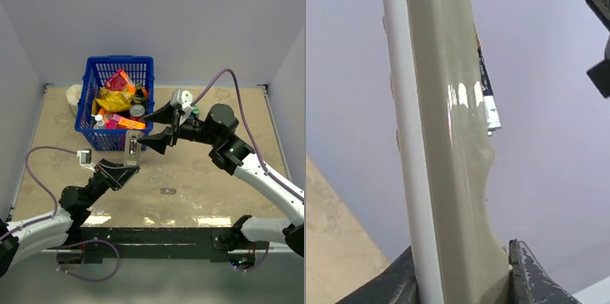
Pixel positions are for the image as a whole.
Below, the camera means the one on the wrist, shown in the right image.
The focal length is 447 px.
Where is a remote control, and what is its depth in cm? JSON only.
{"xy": [439, 130], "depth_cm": 10.3}
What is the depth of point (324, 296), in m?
0.538
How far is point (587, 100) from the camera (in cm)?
77.0
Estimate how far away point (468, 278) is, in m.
0.102
